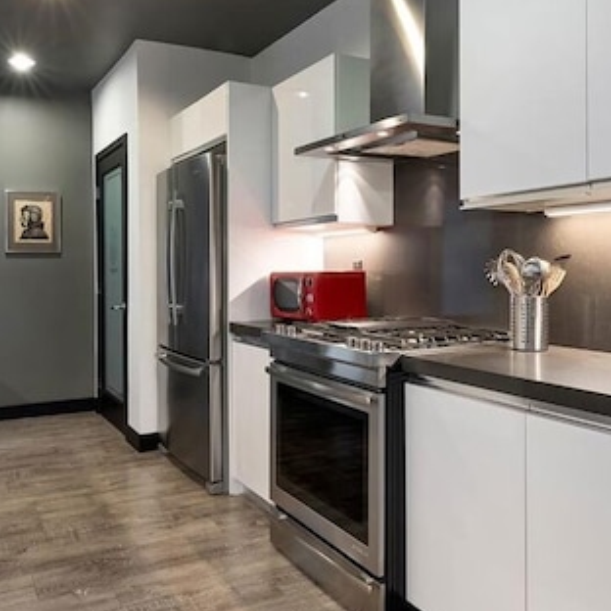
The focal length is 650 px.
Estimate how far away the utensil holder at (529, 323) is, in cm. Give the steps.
Edges: (529, 295), (529, 352)
True size ≈ 18.5 cm
Size in the image = 352 − 295 = 57 px
Distance from the camera = focal length × true size ÷ size in the image = 650 × 18.5 ÷ 57 = 211.0 cm
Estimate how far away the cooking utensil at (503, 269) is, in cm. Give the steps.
Edges: (511, 249), (511, 296)
True size ≈ 15.6 cm
Size in the image = 296 − 249 = 47 px
Distance from the camera = focal length × true size ÷ size in the image = 650 × 15.6 ÷ 47 = 215.7 cm
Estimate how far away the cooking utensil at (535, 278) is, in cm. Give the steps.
Edges: (539, 257), (530, 294)
True size ≈ 12.5 cm
Size in the image = √((539 − 530)² + (294 − 257)²) = 38 px
Distance from the camera = focal length × true size ÷ size in the image = 650 × 12.5 ÷ 38 = 213.8 cm
